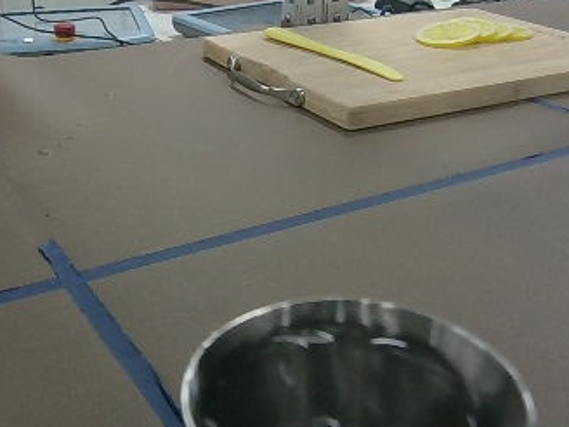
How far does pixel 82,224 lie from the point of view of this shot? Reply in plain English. Looks like 16.5 inches.
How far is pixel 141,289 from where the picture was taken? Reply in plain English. The depth is 14.3 inches.
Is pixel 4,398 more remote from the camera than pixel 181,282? nope
